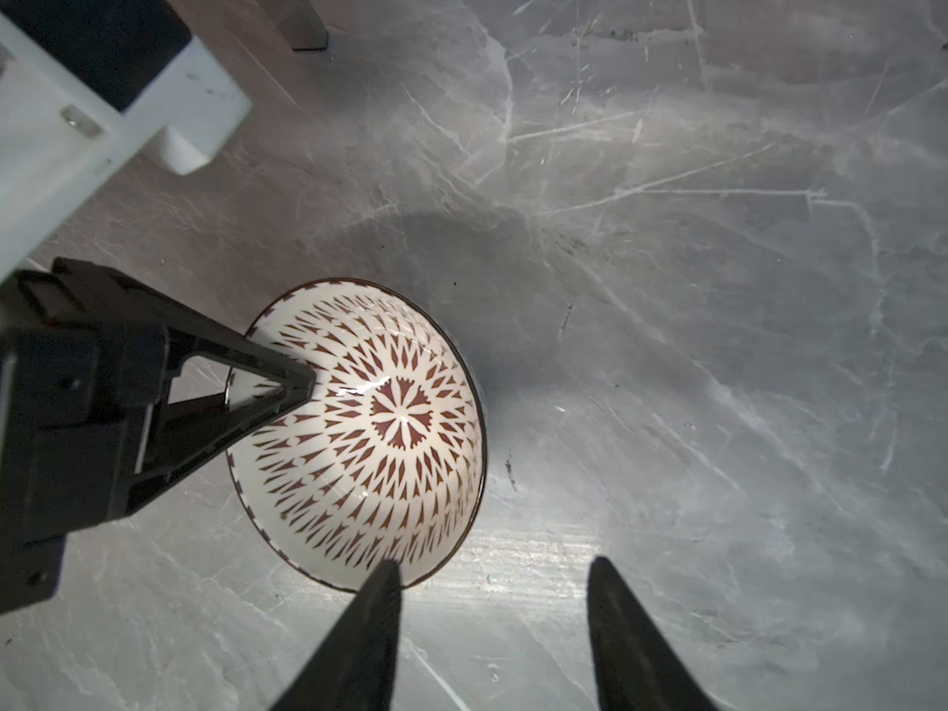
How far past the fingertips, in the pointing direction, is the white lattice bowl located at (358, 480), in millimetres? Approximately 81 mm.
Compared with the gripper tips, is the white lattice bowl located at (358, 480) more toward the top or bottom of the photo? The white lattice bowl located at (358, 480) is closer to the top edge than the gripper tips.
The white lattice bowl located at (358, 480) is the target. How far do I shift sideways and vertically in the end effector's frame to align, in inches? It's 2.6 in left and 1.8 in down.
